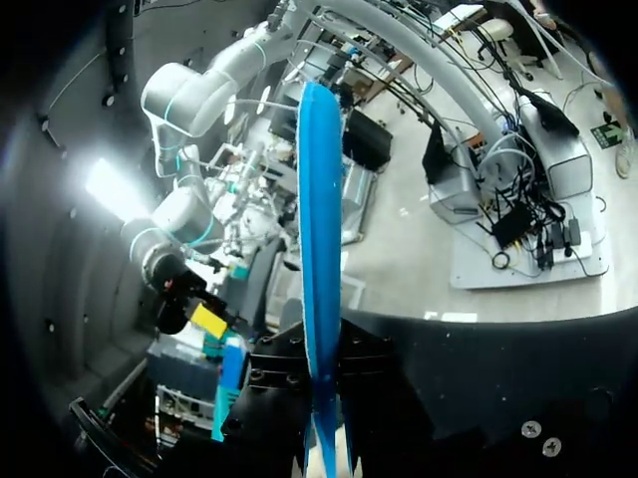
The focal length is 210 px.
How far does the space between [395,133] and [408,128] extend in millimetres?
215

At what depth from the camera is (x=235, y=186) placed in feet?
5.24

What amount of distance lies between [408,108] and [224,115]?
420.0 centimetres

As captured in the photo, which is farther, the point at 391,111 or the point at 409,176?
the point at 391,111

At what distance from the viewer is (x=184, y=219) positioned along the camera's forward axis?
0.35m

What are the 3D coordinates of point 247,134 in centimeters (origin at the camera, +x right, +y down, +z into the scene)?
(-200.0, -285.6, 470.4)

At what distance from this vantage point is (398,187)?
64.68 inches

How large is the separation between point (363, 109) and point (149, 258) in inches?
159.06

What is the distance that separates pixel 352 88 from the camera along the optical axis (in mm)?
3240

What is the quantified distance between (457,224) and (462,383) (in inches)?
37.76

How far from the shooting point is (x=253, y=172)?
5.630 ft

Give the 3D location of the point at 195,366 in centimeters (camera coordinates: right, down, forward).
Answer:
(-110.1, 104.9, 132.9)

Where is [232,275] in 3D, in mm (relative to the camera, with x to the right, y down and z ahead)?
(-1027, 346, 2189)

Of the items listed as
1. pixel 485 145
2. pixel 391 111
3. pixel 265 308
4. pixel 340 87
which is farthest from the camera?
pixel 340 87

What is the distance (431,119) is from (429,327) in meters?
1.15

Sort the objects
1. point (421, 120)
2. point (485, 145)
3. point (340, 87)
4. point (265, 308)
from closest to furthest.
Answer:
1. point (485, 145)
2. point (421, 120)
3. point (265, 308)
4. point (340, 87)

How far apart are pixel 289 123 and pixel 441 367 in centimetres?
219.7

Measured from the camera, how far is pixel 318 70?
4.25 meters

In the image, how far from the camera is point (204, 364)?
1.37 metres

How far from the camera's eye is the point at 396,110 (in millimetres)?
2129

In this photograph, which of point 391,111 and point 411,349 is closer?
point 411,349

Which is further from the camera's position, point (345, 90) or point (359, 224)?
point (345, 90)

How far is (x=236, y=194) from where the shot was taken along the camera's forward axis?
1632 millimetres
